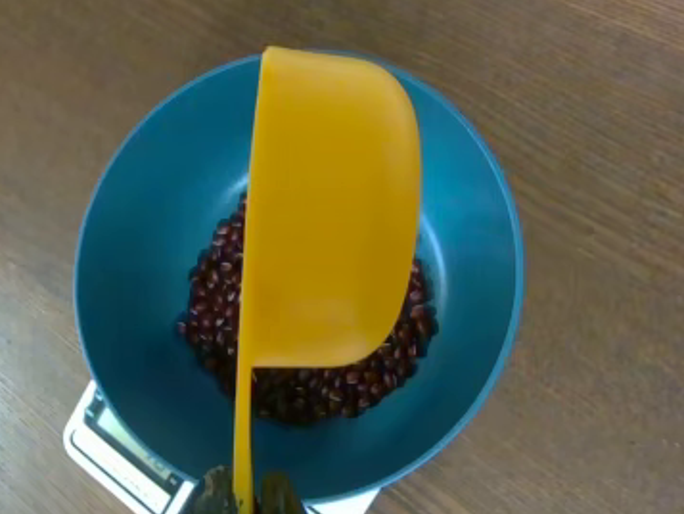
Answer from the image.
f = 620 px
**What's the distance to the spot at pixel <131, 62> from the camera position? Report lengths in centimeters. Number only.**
37.4

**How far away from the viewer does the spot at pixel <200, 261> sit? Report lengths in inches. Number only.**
11.6

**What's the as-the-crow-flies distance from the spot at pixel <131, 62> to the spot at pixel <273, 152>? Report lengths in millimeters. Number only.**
313

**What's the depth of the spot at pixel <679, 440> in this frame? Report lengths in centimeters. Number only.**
29.2

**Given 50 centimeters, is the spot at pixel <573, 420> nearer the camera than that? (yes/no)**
yes

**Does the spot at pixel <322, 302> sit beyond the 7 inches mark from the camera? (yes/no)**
no

